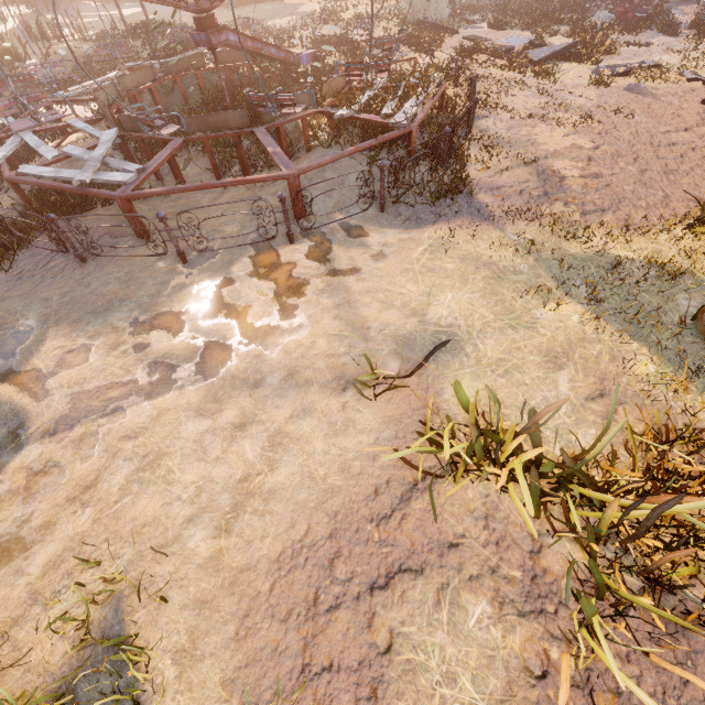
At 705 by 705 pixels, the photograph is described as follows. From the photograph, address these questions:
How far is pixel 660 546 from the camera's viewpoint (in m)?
2.76

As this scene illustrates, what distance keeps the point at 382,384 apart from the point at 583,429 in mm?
2238

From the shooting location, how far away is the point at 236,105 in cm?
1103

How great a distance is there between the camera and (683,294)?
4.96m

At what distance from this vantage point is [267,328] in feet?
17.5

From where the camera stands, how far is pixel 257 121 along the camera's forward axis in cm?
985

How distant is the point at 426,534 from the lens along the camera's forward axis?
10.7ft

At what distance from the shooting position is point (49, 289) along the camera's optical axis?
6238 mm

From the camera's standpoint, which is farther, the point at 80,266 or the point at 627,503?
the point at 80,266

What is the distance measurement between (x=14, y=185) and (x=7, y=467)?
261 inches

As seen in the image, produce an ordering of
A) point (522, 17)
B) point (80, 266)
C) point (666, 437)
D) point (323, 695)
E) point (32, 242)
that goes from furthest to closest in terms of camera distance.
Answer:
point (522, 17) → point (32, 242) → point (80, 266) → point (666, 437) → point (323, 695)

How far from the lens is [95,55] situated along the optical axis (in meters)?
16.2

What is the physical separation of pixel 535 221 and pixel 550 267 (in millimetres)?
1351

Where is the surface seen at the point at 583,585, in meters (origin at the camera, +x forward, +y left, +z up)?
(2.86, -1.87, -1.89)

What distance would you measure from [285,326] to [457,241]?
3.29m

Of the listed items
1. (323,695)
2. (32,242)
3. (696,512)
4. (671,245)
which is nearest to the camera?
(323,695)

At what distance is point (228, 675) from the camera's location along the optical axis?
2756 mm

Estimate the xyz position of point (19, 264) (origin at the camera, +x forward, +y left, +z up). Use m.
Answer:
(6.77, 6.40, 1.68)

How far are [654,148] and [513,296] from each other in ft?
21.5

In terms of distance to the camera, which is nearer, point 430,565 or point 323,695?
point 323,695

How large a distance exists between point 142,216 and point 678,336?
8.00 m

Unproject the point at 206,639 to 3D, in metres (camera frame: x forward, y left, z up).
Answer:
(2.93, 1.21, -2.38)

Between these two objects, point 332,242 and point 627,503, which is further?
point 332,242
